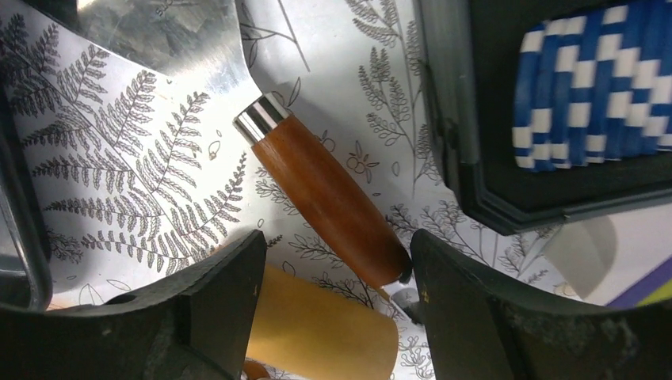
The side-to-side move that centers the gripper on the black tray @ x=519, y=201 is five centimetres to the right.
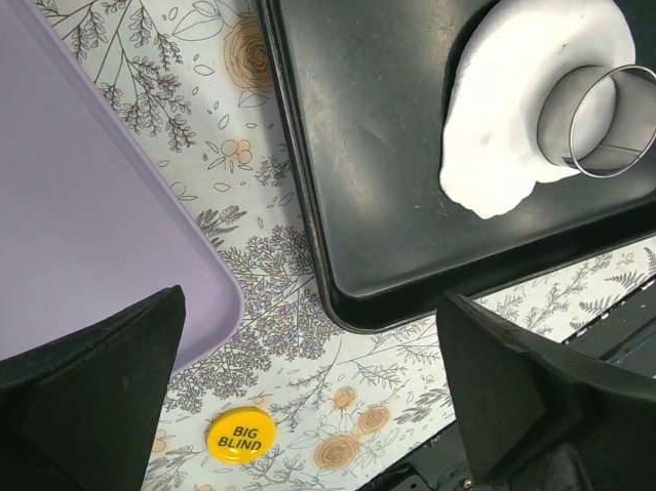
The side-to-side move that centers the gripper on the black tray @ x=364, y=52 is three centimetres to the right.
